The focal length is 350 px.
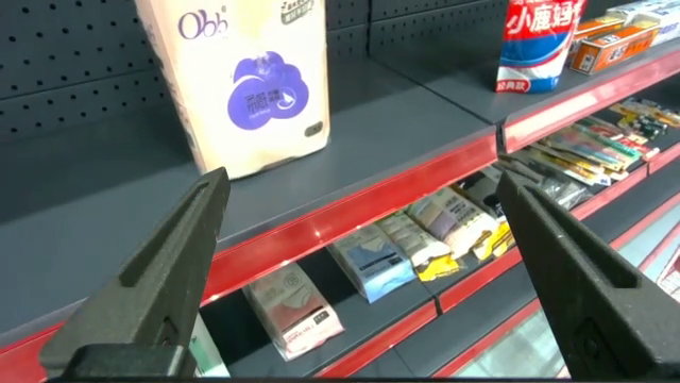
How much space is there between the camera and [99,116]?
479mm

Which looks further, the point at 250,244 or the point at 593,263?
the point at 250,244

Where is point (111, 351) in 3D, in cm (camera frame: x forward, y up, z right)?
(6.6, -2.9, -4.3)

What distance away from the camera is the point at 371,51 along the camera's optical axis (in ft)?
2.148

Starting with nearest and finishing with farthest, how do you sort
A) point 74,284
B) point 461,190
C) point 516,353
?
point 74,284
point 461,190
point 516,353

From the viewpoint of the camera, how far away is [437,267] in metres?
0.777

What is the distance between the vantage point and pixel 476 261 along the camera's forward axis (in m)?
0.799

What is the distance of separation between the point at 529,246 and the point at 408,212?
790 millimetres

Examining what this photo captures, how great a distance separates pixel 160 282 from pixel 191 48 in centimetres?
26.7

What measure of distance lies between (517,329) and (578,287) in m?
1.321

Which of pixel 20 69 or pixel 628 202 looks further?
pixel 628 202

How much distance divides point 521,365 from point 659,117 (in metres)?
0.969

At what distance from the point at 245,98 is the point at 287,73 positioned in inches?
1.83

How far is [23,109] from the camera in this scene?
1.444 feet

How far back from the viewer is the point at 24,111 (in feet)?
1.445

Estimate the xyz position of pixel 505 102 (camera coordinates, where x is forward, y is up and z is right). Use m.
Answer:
(0.500, 0.132, 0.237)

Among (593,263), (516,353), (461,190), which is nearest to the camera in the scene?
(593,263)

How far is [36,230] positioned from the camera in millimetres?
336

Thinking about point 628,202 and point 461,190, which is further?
point 628,202

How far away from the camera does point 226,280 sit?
1.076 feet

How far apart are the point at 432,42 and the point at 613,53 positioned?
0.296m

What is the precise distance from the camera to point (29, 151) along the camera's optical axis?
0.433 m

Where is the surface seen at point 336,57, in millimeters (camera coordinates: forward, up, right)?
(628, 245, -5)
